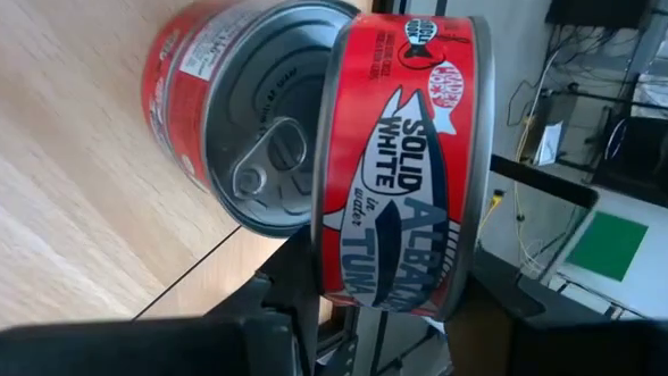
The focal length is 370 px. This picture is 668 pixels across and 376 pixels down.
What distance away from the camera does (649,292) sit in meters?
3.858

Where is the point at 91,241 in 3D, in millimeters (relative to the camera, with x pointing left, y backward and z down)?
(107, -163, 23)

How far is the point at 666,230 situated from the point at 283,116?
5022mm

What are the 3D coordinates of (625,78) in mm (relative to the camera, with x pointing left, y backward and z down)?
(-1968, -2443, -736)

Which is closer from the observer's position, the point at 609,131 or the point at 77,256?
the point at 77,256

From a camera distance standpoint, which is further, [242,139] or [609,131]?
[609,131]

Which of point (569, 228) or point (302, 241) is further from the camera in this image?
point (569, 228)

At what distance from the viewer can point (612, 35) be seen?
2.338 m

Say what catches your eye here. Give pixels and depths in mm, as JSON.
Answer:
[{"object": "small round flat red tin", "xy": [401, 161], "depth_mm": 74}, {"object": "silver pull-tab lid", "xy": [242, 122], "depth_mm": 115}, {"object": "light-wood shelf board", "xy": [55, 184], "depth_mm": 146}]

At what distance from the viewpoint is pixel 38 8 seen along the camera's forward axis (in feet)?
0.405

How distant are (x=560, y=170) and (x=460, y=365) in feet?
12.356

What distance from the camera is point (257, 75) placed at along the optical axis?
0.370 feet

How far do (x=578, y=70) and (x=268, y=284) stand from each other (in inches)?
126.08

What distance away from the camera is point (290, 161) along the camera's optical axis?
130 millimetres

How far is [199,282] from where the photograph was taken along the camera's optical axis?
246 mm

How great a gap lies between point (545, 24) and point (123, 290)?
2.813m

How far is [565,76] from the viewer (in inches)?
106.60

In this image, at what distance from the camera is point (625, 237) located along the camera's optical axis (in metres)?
4.071
